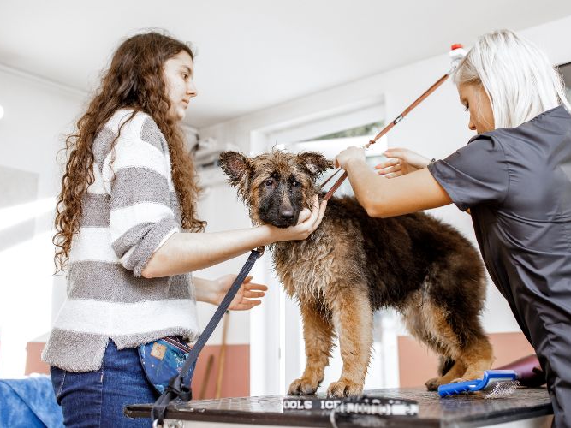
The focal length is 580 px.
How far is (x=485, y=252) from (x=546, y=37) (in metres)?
2.80

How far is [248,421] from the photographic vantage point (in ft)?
3.83

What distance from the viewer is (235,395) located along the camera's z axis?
478 cm

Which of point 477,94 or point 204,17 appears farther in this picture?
point 204,17

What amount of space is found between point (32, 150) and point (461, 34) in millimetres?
3199

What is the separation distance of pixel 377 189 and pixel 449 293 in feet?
2.75

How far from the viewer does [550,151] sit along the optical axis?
1340 mm

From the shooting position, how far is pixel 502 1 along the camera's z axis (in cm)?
350

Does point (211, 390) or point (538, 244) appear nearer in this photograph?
point (538, 244)

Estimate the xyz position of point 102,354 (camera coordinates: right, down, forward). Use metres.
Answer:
(-0.47, 0.36, 1.47)

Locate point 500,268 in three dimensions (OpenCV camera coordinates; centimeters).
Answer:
(54, 14, 145)

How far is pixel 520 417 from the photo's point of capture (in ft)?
4.06

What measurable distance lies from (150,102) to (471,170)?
0.96 metres

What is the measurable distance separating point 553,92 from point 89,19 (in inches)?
119

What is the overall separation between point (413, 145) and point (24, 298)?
2.98 metres

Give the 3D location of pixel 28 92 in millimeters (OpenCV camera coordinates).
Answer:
(-1945, -917, 4361)

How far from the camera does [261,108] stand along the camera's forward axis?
16.8ft

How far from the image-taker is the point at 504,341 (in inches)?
141

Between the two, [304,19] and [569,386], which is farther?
[304,19]

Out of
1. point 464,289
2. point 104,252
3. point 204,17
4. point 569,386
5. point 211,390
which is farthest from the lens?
point 211,390

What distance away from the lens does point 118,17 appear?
3638 mm

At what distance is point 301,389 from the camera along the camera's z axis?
186 centimetres

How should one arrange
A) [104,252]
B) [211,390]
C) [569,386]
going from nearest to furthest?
[569,386], [104,252], [211,390]
